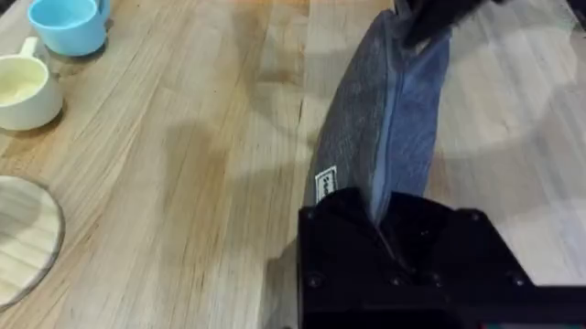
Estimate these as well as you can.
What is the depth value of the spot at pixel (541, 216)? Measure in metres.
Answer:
0.287 metres, roughly.
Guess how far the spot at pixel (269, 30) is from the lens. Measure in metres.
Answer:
It's about 0.378 metres away.
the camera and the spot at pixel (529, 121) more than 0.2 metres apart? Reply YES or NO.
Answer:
YES
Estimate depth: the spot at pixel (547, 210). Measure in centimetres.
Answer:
It's 29.1 centimetres away.
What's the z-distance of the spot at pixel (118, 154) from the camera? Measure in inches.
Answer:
It's about 10.7 inches away.
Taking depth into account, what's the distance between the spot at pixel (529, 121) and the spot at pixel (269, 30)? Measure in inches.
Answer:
About 11.6 inches apart.
